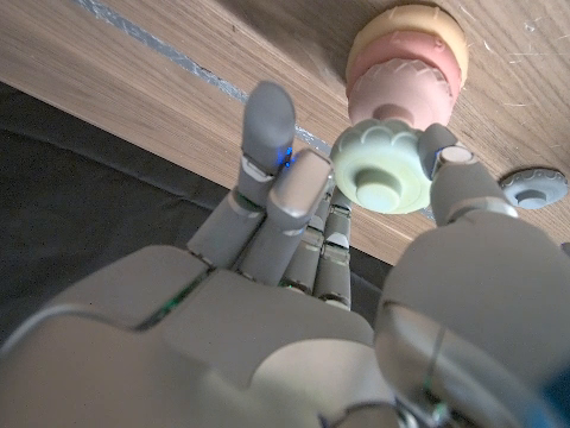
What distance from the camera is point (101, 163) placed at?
18.34 inches

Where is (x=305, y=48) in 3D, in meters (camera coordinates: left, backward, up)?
(-0.019, -0.226, 0.128)

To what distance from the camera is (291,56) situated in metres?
0.238

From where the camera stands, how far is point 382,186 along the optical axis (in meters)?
0.124

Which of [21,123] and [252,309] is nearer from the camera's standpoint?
[252,309]

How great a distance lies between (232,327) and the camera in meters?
0.062

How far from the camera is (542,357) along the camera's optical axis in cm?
3.9

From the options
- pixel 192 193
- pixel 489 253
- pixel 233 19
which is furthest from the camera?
pixel 192 193

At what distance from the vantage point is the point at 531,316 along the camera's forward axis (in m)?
0.042

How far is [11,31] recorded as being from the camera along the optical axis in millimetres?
335

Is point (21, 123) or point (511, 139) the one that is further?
point (21, 123)

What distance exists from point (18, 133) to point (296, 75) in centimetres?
42.8

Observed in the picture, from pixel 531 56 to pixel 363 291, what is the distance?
536 mm

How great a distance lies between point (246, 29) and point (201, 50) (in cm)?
5.8

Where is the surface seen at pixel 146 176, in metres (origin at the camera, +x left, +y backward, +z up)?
(0.230, -0.488, 0.058)

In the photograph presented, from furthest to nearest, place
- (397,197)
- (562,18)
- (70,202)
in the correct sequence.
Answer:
1. (70,202)
2. (562,18)
3. (397,197)

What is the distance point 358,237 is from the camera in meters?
0.572

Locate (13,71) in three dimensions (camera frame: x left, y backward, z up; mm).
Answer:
(353, -407, 172)

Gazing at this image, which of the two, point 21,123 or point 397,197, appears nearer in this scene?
point 397,197

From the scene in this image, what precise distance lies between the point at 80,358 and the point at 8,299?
18.34 inches

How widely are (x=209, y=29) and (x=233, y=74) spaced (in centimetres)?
4.2

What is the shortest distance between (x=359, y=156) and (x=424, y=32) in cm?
10.5

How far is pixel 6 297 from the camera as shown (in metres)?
0.387
